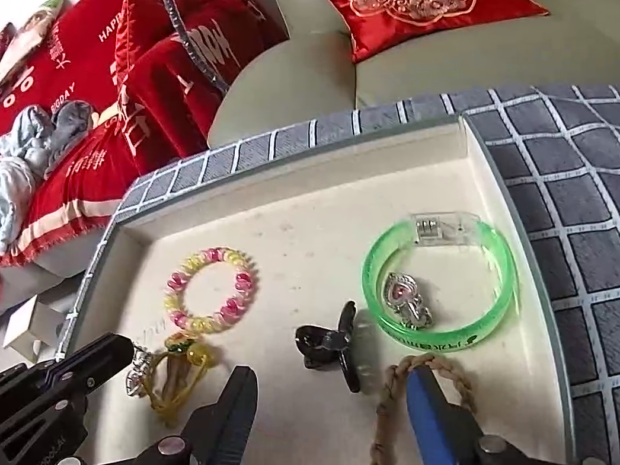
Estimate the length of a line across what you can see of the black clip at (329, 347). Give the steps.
Actual size ≈ 2.3 cm
Edges: (299, 349), (351, 346)
Size in the image = √((351 - 299)² + (349 - 346)²) = 52 px
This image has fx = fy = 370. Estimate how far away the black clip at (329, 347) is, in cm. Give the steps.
Distance from the camera = focal length · actual size / size in the image = 370 · 2.3 / 52 = 16.4 cm
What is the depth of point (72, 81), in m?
1.047
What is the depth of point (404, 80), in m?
0.488
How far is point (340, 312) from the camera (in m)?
0.188
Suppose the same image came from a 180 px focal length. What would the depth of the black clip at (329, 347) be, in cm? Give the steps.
Distance from the camera = focal length · actual size / size in the image = 180 · 2.3 / 52 = 8.0 cm
